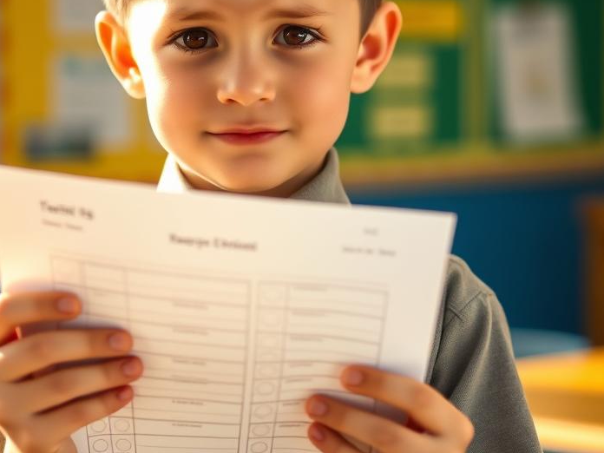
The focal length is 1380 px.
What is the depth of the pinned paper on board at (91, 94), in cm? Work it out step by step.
Edge pixels: (99, 55), (99, 147)
Actual size: about 21.5 cm
Size in pixels = 147 - 55 = 92 px
Depth = focal length * actual size / size in pixels = 1380 * 21.5 / 92 = 322.5 cm
